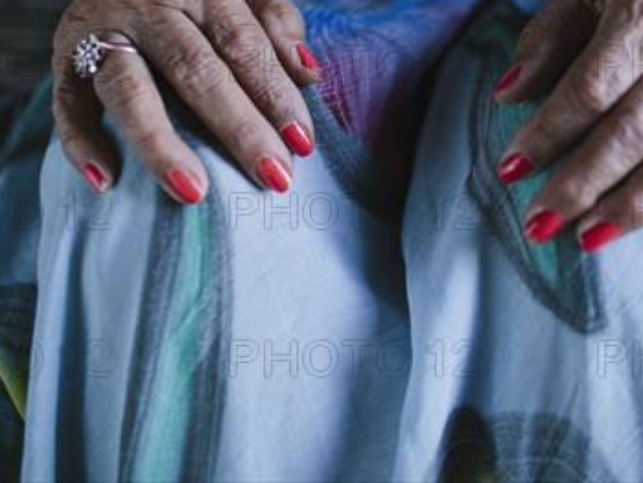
Measured point to point, pixel <594, 87> and the silver ring @ <94, 54> are 10.5 in apart.
The segment joining pixel <465, 89> and pixel <315, 347> has a length of 6.8 in.
The photo places the silver ring @ <94, 54> at a depth of 31.2 in.
The photo places pixel <465, 89> at a depth of 32.7 in.
The distance between the camera and pixel <594, 87> comes out to 29.4 in.
